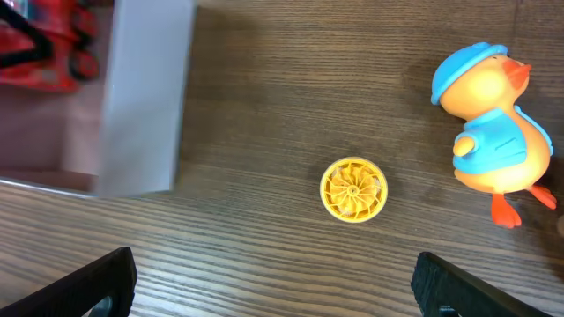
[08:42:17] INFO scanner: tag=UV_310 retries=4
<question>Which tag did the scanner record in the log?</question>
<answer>UV_310</answer>
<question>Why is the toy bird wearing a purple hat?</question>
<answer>Its hat is blue, not purple.</answer>
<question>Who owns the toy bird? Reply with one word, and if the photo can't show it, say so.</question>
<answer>Unknown</answer>
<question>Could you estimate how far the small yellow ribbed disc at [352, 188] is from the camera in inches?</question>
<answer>8.7 inches</answer>
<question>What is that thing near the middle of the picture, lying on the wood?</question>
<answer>It is a small round yellow disc with a ribbed, flower-like pattern.</answer>
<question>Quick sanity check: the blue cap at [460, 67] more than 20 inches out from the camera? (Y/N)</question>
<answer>N</answer>
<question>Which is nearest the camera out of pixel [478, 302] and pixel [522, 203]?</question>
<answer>pixel [478, 302]</answer>
